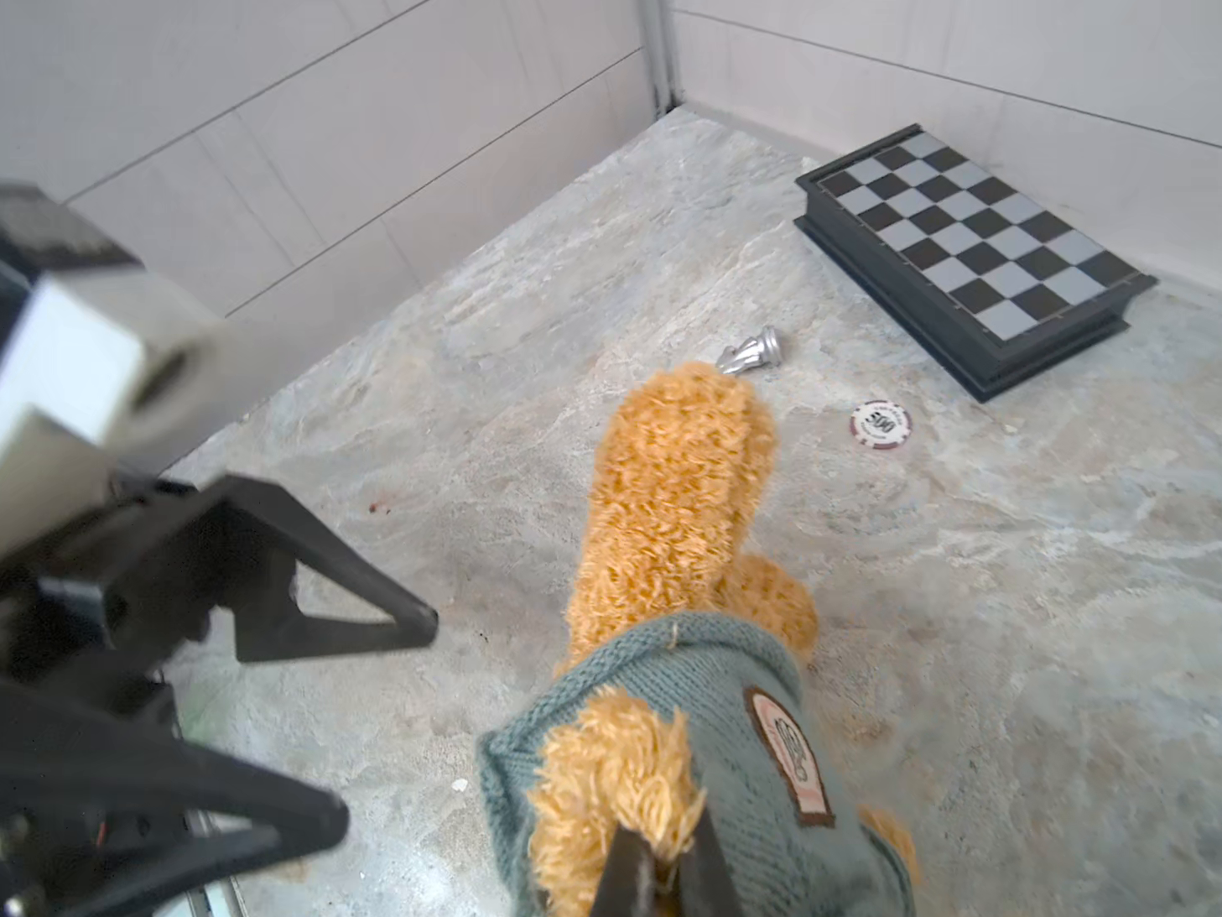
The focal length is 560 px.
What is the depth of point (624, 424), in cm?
21.8
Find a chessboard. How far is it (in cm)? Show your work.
Location: (980, 270)
Opposite edges: (809, 173), (1081, 348)
Size in pixels = √((1081 − 809)² + (348 − 173)²) = 323 px
True size ≈ 25.6 cm
Distance from the camera = focal length × true size / size in pixels = 560 × 25.6 / 323 = 44.4 cm
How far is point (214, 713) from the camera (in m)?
0.387
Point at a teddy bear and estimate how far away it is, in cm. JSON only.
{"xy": [667, 728], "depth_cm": 9.4}
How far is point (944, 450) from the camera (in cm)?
38.6
